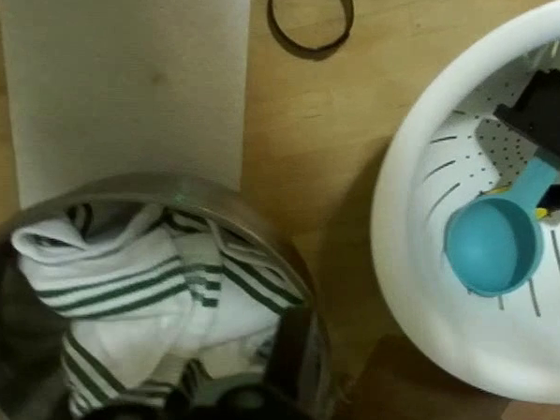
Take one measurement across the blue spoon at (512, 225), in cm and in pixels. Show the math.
Real size ≈ 6.0 cm
Edge pixels: (490, 195), (539, 262)
Size in pixels = √((539 - 490)² + (262 - 195)²) = 83 px
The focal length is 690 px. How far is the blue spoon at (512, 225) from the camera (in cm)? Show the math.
Depth = focal length × real size / size in pixels = 690 × 6.0 / 83 = 49.9 cm
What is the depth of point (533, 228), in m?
0.472
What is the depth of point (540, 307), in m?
0.520
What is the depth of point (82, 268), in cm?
47.5
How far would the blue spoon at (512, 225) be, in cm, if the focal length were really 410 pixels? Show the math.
Depth = focal length × real size / size in pixels = 410 × 6.0 / 83 = 29.6 cm
